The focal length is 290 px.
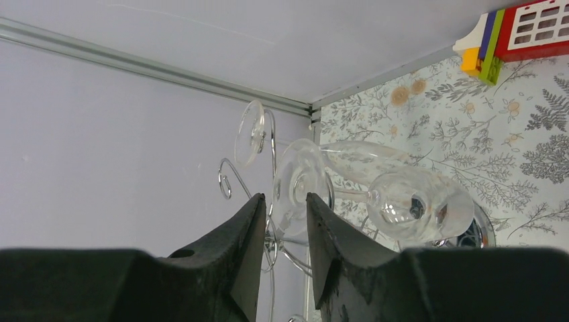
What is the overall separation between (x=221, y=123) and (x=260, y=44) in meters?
0.25

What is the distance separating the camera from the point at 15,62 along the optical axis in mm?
504

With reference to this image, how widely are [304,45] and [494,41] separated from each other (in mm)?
285

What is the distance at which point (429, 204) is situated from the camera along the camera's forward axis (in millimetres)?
229

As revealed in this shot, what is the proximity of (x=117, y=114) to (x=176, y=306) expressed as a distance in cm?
64.6

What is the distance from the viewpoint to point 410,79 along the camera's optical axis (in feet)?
1.77

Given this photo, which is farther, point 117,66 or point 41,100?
point 117,66

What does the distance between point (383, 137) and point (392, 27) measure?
8.12 inches

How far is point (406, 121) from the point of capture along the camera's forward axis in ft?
1.76

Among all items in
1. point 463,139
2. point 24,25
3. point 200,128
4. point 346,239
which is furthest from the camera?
point 200,128

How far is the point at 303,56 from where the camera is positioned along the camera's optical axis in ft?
1.82

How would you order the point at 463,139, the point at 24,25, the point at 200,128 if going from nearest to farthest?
the point at 463,139, the point at 24,25, the point at 200,128

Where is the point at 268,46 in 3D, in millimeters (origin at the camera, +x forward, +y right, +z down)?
(522, -35, -213)

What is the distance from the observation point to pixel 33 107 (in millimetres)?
514

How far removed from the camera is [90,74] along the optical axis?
562mm

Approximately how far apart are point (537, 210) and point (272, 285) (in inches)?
22.91

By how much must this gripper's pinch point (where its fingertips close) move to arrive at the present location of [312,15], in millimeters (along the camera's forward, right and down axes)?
(283, 38, -242)

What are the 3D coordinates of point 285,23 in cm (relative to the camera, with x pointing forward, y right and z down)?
(45.2, -0.3, -22.1)

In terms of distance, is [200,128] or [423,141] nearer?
[423,141]

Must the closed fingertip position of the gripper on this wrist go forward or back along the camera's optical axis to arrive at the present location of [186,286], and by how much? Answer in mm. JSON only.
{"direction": "back", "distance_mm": 104}

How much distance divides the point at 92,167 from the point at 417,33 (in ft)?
2.07

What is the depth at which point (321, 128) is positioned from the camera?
0.75 metres

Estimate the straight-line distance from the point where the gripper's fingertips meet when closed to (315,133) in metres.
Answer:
0.66

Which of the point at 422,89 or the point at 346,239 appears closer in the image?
the point at 346,239

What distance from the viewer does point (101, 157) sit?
56.6 centimetres

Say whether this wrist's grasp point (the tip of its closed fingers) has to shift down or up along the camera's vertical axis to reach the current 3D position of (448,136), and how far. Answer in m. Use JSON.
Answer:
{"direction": "up", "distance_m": 0.063}

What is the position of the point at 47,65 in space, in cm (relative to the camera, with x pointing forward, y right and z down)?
(52.7, -44.0, -18.2)
